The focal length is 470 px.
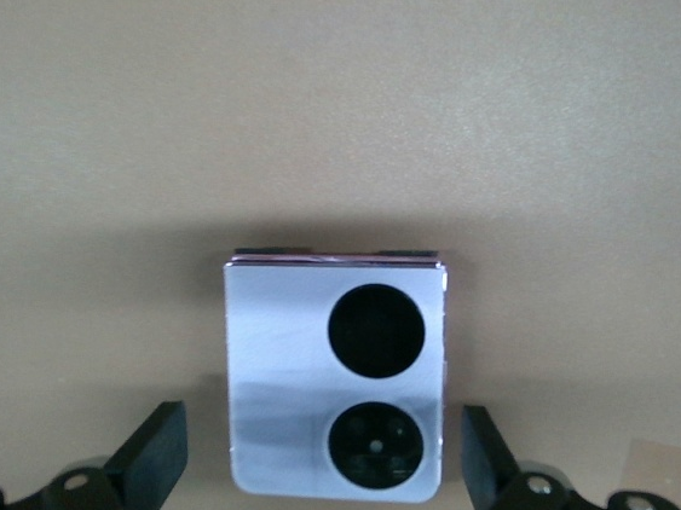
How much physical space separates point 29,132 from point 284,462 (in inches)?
5.95

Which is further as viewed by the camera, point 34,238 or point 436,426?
point 34,238

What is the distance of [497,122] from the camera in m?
0.156

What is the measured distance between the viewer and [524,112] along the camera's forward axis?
155mm

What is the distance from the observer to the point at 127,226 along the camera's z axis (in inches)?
6.93

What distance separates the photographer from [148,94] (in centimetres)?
16.9

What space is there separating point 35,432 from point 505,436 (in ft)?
0.603

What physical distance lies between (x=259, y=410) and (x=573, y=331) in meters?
0.112

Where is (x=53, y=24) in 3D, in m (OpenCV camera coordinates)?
(-0.103, -0.083, 0.169)

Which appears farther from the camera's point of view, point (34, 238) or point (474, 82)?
point (34, 238)

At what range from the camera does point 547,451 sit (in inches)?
6.68

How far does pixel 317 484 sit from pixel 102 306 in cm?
10.4

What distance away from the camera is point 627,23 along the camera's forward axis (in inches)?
5.79

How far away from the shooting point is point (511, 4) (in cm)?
15.1

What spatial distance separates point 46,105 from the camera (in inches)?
6.82

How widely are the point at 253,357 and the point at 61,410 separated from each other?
9.5 cm

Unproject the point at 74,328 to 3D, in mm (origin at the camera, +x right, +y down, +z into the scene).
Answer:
(-103, 28, 184)

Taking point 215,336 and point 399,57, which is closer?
point 399,57

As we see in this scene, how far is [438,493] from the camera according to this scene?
0.580 ft

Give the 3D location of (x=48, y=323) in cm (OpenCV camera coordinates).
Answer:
(-11.3, 2.6, 18.5)

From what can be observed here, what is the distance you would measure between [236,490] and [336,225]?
0.365ft
